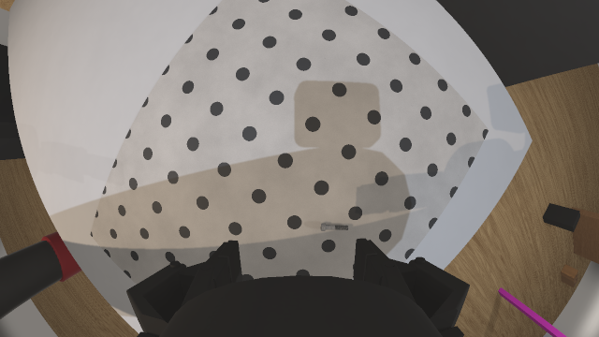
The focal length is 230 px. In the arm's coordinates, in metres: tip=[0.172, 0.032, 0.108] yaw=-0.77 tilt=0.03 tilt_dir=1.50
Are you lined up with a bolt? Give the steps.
Bolt: pixel (333, 227)
Going straight down, the gripper lands at: (298, 213)
Gap right in the picture ≈ 0.032 m
Gap up in the picture ≈ -0.013 m
Picture right, in the arm's axes = (cos(yaw), sin(yaw)) = (cos(-0.77), sin(-0.77)) = (0.718, -0.696)
Picture up, in the arm's axes = (-sin(yaw), cos(yaw)) = (0.696, 0.718)
Move = gap right × picture right + gap up × picture up = 0.032 × (0.718, -0.696) + (-0.013) × (0.696, 0.718) = (0.014, -0.032) m
Goal = tip + move = (0.172, 0.032) + (0.014, -0.032) = (0.186, 0.000) m
Distance to move = √(0.014² + (-0.032)²) = 0.035 m
Lined up (within 0.02 m)? 0.035 ≥ 0.02, so no
